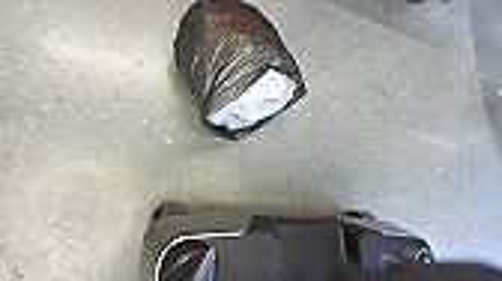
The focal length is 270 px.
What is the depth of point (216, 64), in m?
0.588
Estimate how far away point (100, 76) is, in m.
0.694
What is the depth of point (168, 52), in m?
0.760
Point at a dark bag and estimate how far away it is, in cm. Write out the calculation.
Position in the image: (222, 58)
Edge pixels: (193, 86), (276, 33)
Apparent size = sqrt((276 - 193)**2 + (86 - 33)**2) = 98 px
Real size ~ 23.2 cm
Distance = focal length * real size / apparent size = 270 * 23.2 / 98 = 63.9 cm
